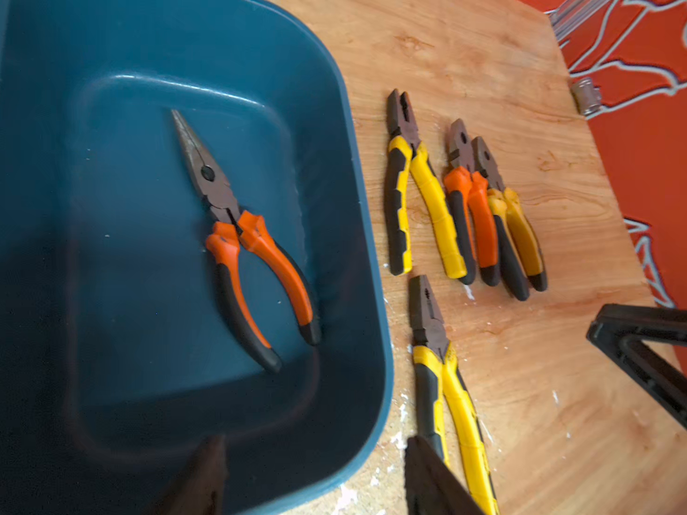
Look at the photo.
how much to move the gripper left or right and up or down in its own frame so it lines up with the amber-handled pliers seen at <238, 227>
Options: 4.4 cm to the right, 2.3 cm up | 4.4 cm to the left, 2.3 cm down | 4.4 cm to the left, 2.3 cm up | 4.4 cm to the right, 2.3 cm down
4.4 cm to the left, 2.3 cm up
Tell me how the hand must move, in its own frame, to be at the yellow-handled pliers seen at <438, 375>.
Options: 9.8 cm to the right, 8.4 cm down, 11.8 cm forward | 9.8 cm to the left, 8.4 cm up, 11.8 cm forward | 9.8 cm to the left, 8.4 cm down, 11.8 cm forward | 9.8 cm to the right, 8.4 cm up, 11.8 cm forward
9.8 cm to the right, 8.4 cm down, 11.8 cm forward
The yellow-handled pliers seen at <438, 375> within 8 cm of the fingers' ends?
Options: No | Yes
No
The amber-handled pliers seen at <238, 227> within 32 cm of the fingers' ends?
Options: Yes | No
Yes
